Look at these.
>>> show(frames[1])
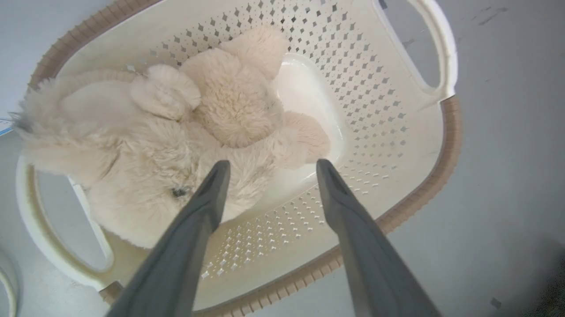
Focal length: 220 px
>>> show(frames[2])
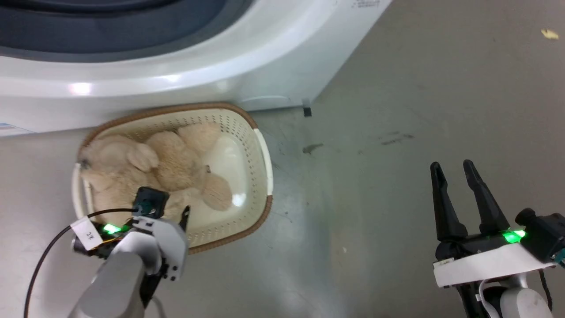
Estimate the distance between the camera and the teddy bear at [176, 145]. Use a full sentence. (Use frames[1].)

The range from the camera to the teddy bear at [176, 145] is 153 millimetres.

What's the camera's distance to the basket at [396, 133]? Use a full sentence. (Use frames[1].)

The basket at [396, 133] sits 213 millimetres from the camera.

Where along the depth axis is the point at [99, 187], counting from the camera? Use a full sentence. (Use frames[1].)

From where the picture was taken, the point at [99, 187] is about 142 millimetres away.

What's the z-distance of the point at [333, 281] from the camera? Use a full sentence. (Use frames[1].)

Along the camera's viewing axis, the point at [333, 281] is 302 millimetres out.

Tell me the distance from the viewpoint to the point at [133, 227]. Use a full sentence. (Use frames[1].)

As far as I can tell, the point at [133, 227] is 147 millimetres from the camera.

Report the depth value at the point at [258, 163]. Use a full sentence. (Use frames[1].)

Along the camera's viewing axis, the point at [258, 163] is 168 millimetres out.

